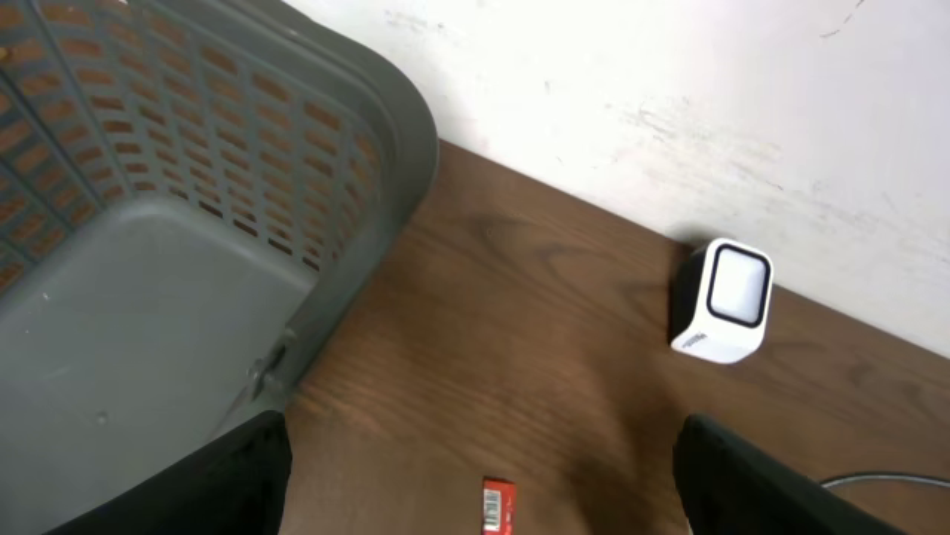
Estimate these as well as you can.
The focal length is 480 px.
the grey perforated plastic basket located at (218, 147) offset from gripper (L/R) (centimetres; positive means right): -20.8
fingertips to the grey perforated plastic basket located at (218, 147) along approach axis (centimetres): 31.5
